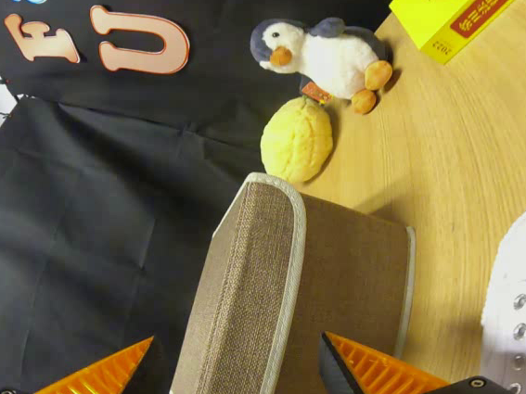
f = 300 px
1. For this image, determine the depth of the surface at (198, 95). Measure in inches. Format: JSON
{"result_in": 37.9}
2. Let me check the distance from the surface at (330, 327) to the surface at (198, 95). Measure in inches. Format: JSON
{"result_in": 37.4}
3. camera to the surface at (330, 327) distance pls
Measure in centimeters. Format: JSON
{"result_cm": 20.7}
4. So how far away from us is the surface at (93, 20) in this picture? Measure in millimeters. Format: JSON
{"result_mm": 637}
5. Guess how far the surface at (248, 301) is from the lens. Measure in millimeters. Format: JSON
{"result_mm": 181}
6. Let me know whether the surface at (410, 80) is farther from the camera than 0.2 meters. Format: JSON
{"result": true}
